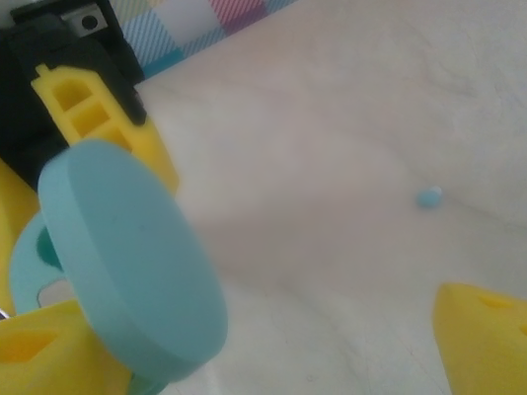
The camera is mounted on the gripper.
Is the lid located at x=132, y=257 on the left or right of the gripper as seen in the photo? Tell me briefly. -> That's left.
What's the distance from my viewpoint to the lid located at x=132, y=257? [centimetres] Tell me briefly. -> Roughly 7.6 cm from the viewpoint.
